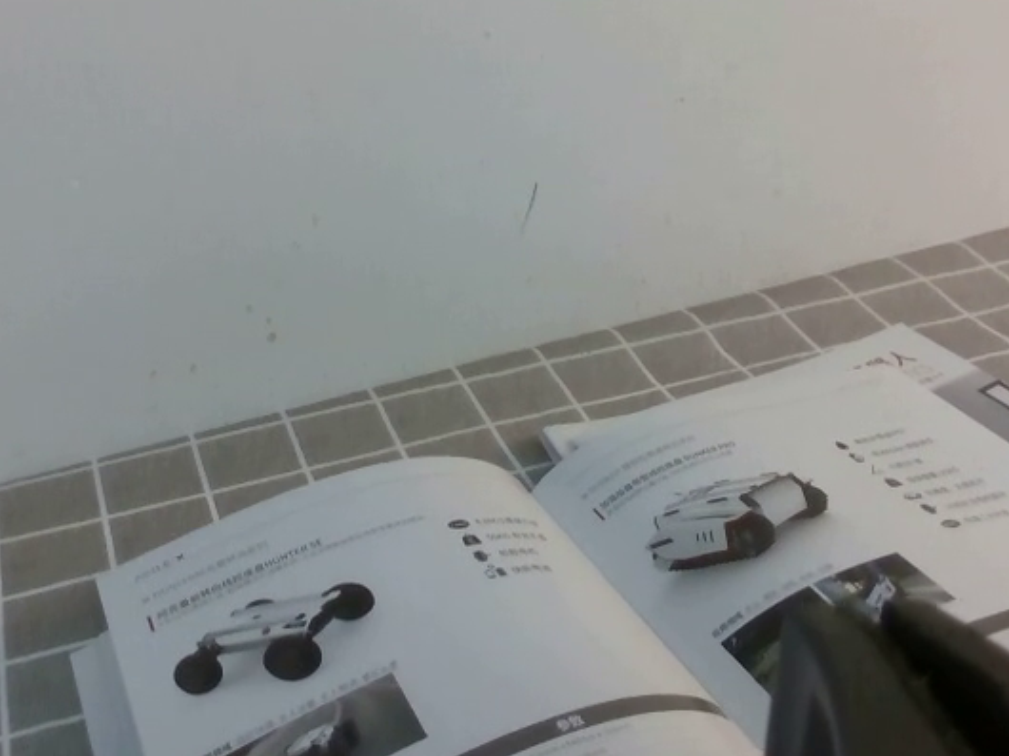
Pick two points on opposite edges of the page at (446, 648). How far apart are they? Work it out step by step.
True span: about 20.8 cm
Endpoints: (115, 652), (664, 647)
Apparent span = sqrt((664 - 115)^2 + (652 - 647)^2) = 549 px
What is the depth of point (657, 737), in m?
0.375
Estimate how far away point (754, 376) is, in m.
0.644
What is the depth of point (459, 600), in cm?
42.9
